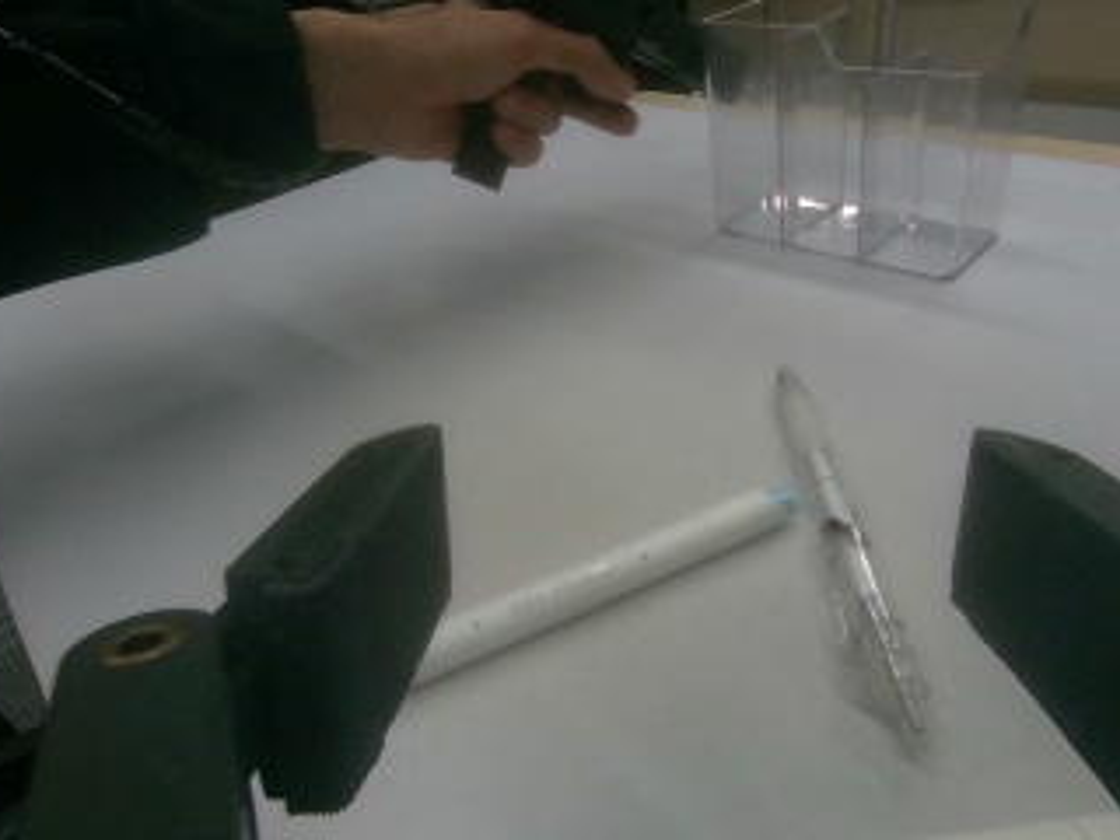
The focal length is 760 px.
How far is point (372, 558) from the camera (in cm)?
7.3
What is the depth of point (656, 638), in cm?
19.9
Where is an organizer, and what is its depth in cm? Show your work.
Position in the image: (862, 89)
Opposite edges: (712, 138), (1009, 138)
Apparent size = 1009 - 712 = 297 px
Actual size ≈ 13.1 cm
Distance = focal length * actual size / apparent size = 760 * 13.1 / 297 = 33.5 cm
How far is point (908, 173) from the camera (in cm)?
31.4
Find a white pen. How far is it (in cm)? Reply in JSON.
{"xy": [873, 631], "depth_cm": 19.3}
